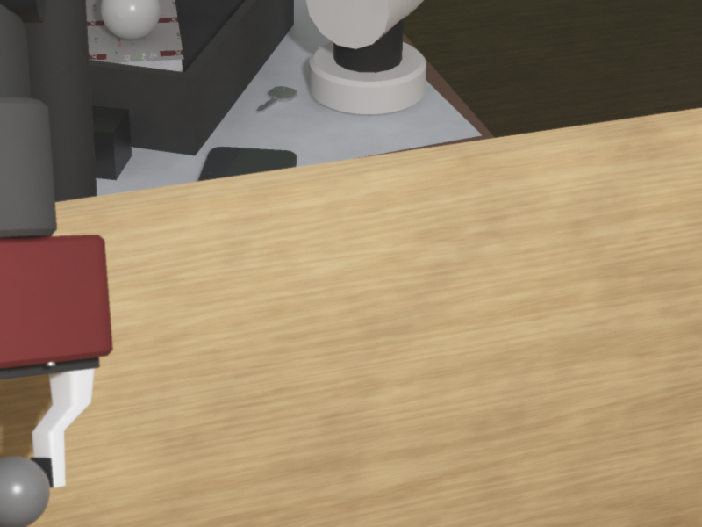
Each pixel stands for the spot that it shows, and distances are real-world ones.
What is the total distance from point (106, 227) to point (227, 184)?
0.246 ft

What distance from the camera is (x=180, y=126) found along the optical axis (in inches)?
55.46

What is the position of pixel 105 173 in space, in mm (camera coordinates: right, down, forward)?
(-209, -77, 1379)

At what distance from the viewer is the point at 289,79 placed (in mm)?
1555

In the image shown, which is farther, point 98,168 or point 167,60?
point 167,60

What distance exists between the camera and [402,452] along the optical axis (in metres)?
1.072

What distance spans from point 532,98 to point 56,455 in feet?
8.376

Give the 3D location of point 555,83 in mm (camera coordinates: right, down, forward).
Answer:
(423, -370, 3334)

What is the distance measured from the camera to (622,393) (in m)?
1.108

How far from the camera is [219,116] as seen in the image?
4.827 ft

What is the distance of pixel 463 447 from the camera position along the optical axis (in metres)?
1.087

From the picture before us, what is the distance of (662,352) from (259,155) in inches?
17.70

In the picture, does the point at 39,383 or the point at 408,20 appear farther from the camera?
the point at 408,20

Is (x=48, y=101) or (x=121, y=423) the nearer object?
(x=121, y=423)

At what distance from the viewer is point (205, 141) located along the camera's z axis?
4.733 feet

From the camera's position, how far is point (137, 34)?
1539mm

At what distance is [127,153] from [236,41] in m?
0.162
